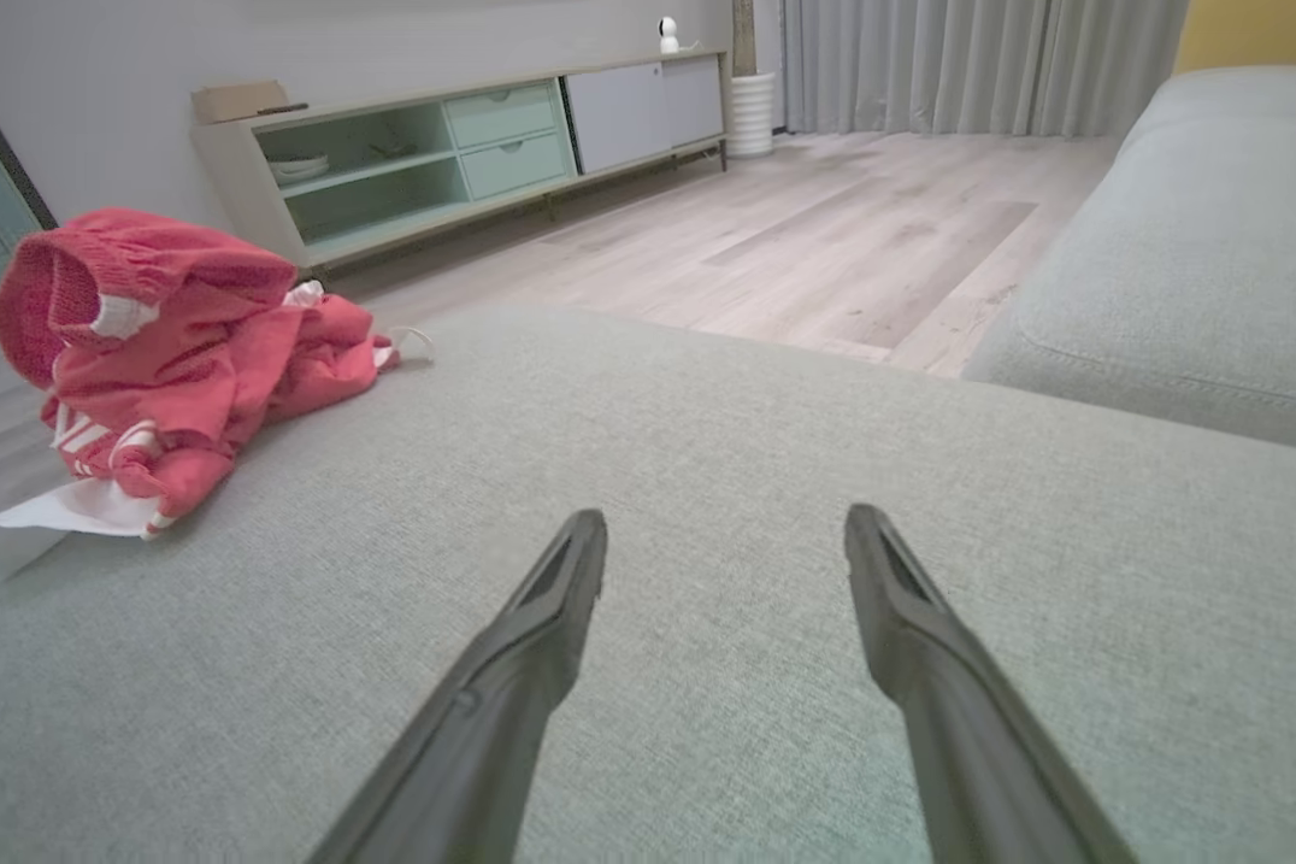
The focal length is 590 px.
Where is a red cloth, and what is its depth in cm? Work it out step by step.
Pixel: (146, 323)
Edges: (95, 212), (250, 436)
Size in the image = sqrt((250 - 95)^2 + (436 - 212)^2) = 272 px
Real size: about 13.7 cm
Distance = focal length * real size / size in the image = 590 * 13.7 / 272 = 29.7 cm
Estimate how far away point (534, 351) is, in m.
0.413
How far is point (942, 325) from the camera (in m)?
1.246
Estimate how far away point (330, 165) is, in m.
1.692
